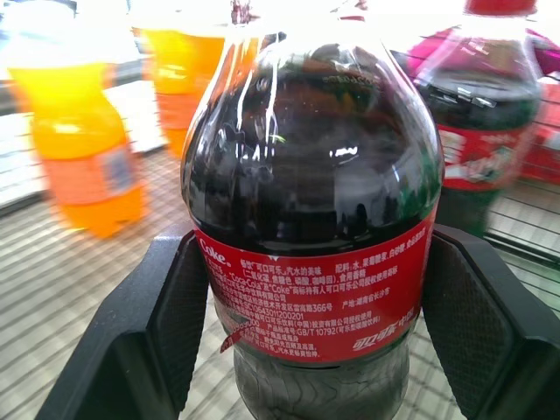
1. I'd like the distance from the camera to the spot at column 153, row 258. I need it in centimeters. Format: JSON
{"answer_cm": 7.3}
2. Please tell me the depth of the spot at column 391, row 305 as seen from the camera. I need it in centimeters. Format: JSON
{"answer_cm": 7.0}
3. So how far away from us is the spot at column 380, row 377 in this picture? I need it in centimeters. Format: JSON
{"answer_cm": 8.2}
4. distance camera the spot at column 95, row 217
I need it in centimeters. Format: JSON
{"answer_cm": 22.8}
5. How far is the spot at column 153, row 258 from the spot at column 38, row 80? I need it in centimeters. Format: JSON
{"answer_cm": 16.9}
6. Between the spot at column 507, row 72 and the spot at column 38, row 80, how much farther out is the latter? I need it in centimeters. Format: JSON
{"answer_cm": 3.3}
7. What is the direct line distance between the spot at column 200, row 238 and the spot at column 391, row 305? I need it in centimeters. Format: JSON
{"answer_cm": 4.1}
